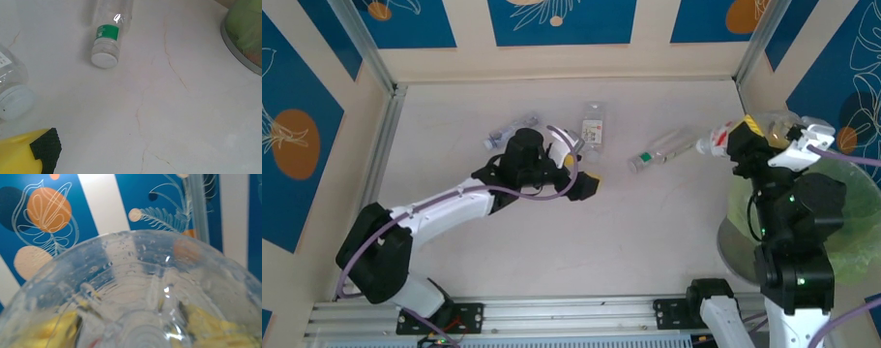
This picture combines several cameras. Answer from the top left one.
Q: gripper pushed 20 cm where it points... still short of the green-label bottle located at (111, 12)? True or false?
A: True.
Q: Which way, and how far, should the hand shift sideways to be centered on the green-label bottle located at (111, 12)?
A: 7.9 cm left.
